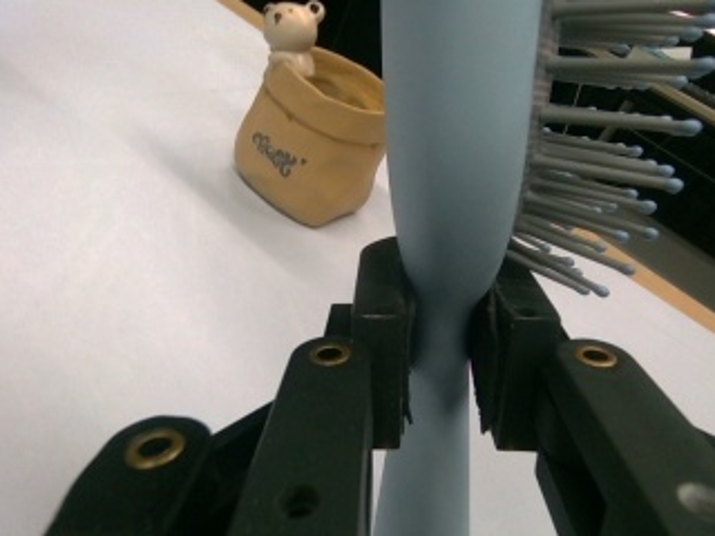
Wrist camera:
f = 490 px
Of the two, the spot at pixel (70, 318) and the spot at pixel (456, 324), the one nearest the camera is the spot at pixel (456, 324).
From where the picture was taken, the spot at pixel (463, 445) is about 9.5 centimetres away.
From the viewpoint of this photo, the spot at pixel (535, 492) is 19.4 centimetres away.
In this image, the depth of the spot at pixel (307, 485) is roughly 4.9 centimetres.
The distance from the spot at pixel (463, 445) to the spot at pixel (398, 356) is 3.3 centimetres.
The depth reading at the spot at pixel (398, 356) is 7.5 centimetres.
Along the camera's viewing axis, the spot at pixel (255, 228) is 26.5 centimetres out.
